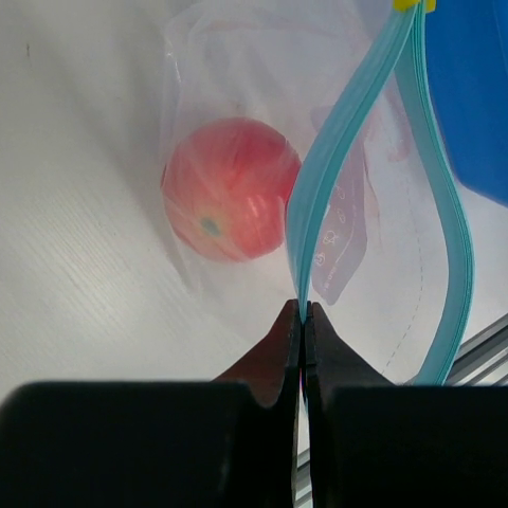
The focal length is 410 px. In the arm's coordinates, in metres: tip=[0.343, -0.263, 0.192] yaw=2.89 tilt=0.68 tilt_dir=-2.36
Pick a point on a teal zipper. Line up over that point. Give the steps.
Teal zipper: at (337, 138)
Going straight down, the gripper lands at: (248, 251)
Gap right in the picture ≈ 0.003 m
Gap up in the picture ≈ 0.060 m
Picture right, in the arm's axes = (cos(yaw), sin(yaw)) = (cos(2.89), sin(2.89)) = (-0.969, 0.249)
Picture up, in the arm's axes = (-sin(yaw), cos(yaw)) = (-0.249, -0.969)
Move = gap right · picture right + gap up · picture up = 0.003 · (-0.969, 0.249) + 0.060 · (-0.249, -0.969) = (-0.018, -0.057) m
New position = tip + move = (0.343, -0.263) + (-0.018, -0.057) = (0.325, -0.320) m
Distance to move = √((-0.018)² + (-0.057)²) = 0.060 m
Lined up to begin with (within 0.02 m)? 0.060 ≥ 0.02, so no
